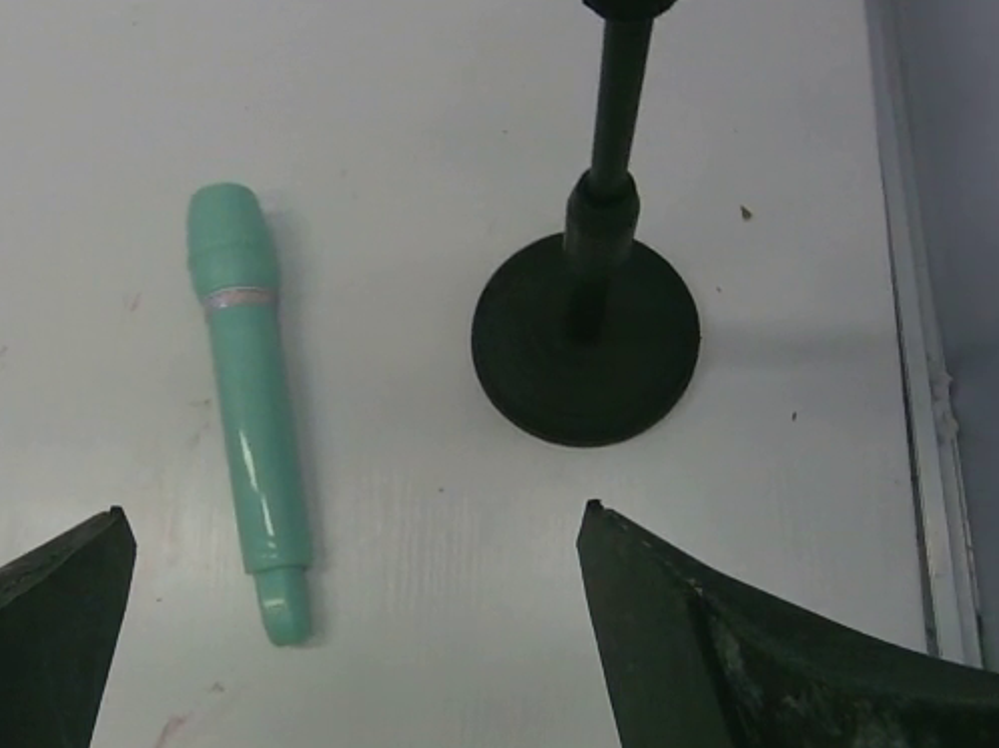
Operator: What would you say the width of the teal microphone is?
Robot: 1.4 inches
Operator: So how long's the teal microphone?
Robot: 9.2 inches
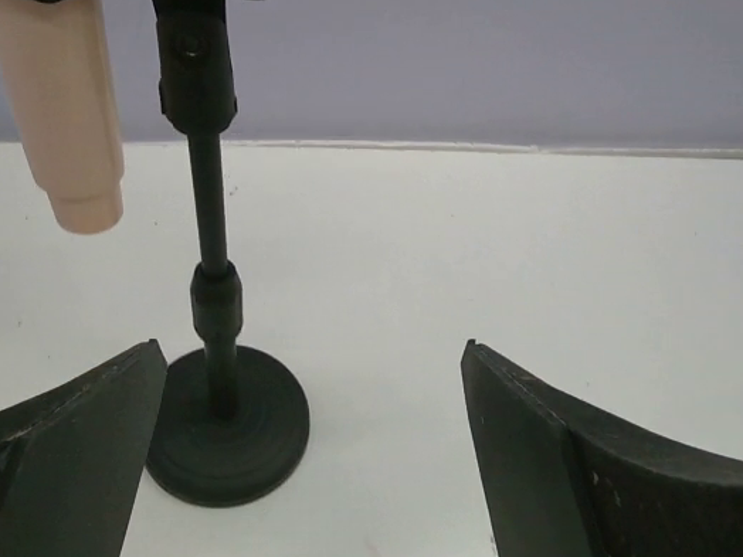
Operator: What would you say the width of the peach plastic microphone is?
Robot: 1.2 inches
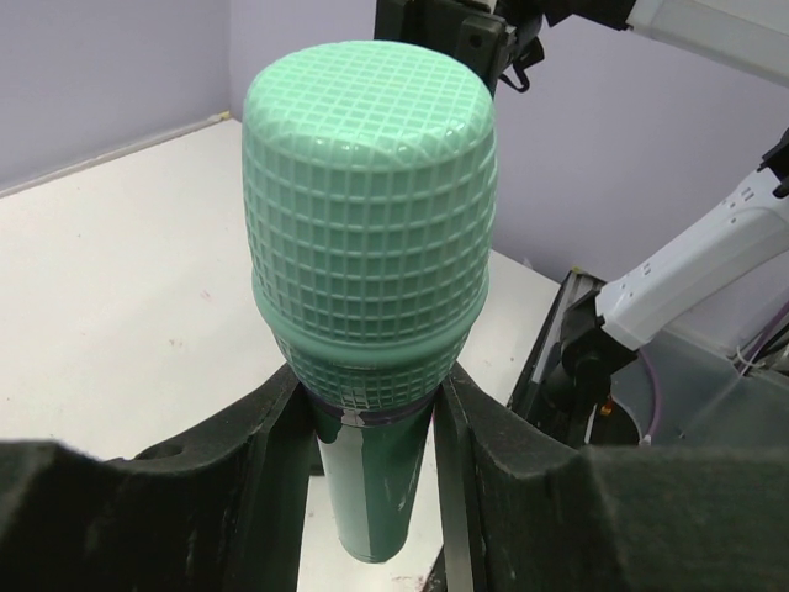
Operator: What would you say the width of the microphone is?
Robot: 1.7 inches
